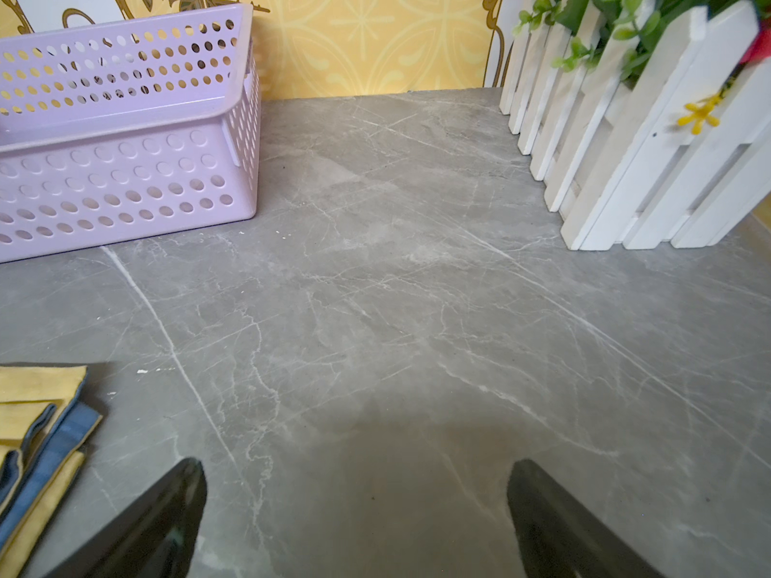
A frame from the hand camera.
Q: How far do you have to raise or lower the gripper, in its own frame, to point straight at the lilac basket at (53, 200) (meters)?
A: up: 0.040
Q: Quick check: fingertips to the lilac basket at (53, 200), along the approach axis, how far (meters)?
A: 0.161
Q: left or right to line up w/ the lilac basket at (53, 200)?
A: left
